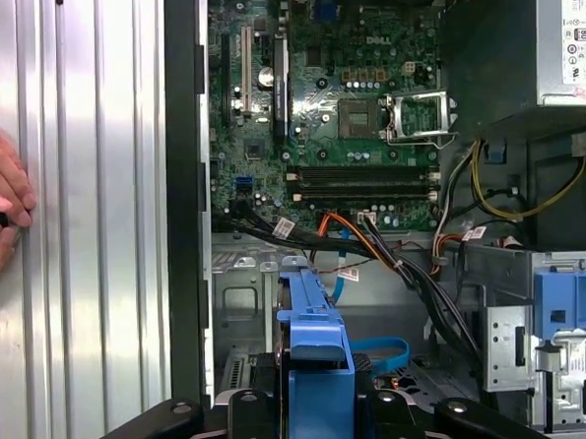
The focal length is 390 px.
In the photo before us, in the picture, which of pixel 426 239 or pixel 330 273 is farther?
pixel 426 239

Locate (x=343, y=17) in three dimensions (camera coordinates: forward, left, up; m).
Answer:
(0.413, -0.053, 0.214)

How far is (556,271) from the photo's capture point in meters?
0.28

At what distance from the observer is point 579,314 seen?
274 mm

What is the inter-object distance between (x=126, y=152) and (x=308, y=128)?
19.6 centimetres

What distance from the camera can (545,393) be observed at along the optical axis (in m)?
0.28

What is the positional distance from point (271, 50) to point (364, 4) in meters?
0.10

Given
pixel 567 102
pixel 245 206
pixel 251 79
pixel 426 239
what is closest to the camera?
pixel 567 102

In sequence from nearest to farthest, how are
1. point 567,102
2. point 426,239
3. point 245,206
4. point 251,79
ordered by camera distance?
point 567,102
point 245,206
point 251,79
point 426,239

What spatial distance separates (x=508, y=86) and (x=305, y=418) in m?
0.31

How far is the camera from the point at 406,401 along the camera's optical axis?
11.3cm

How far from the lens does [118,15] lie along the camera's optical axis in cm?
41.2

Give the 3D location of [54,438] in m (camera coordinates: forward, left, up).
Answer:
(0.407, 0.256, -0.235)

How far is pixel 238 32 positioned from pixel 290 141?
0.404ft

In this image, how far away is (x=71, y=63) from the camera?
408mm

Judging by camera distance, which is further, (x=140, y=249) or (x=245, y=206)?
(x=140, y=249)

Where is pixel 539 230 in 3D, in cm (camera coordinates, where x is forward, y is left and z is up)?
(41.6, -26.2, -1.2)

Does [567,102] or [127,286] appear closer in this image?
[567,102]

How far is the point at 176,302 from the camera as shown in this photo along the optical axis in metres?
0.25

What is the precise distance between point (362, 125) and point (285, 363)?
326 mm

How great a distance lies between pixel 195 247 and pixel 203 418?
0.15m

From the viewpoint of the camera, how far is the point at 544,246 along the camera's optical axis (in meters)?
0.41

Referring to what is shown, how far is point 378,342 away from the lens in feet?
1.02
